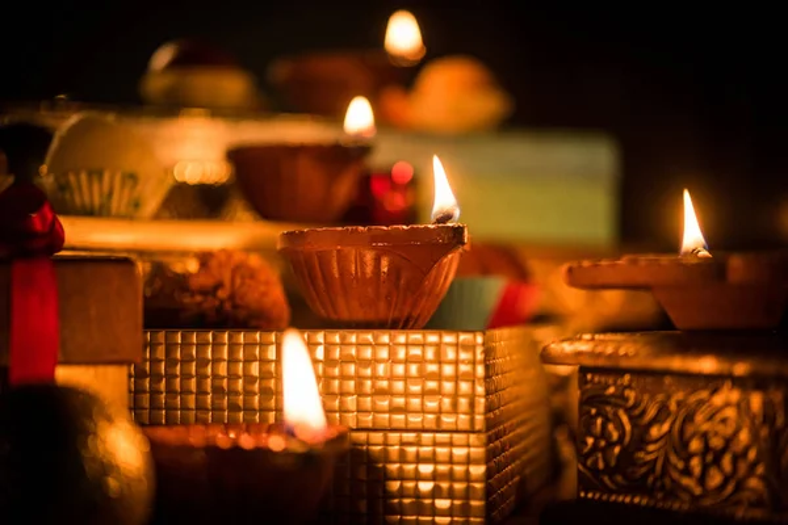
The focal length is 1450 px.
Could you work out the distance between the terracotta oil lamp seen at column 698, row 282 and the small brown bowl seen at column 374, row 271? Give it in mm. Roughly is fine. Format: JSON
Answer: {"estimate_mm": 110}
